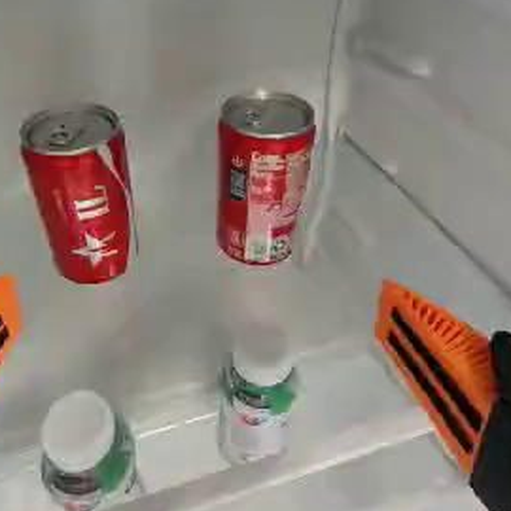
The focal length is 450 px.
Hey, how wide's the white cap near column 78, row 426? Answer in a sentence.
Answer: The white cap near column 78, row 426 measures 4.2 centimetres across.
Hey, how wide's the red can near column 267, row 127? Answer in a sentence.
Answer: The red can near column 267, row 127 measures 5.1 centimetres across.
Estimate depth: the white cap near column 78, row 426. Answer in a sentence.
Answer: The camera is separated from the white cap near column 78, row 426 by 26.0 centimetres.
Please estimate how far the red can near column 267, row 127 lies from the white cap near column 78, row 426. Answer in a sentence.
Answer: The Euclidean distance from the red can near column 267, row 127 to the white cap near column 78, row 426 measures 20.3 centimetres.
How long do you think the red can near column 267, row 127 is? Answer in a sentence.
Answer: The longest side of the red can near column 267, row 127 is approximately 11.2 centimetres.
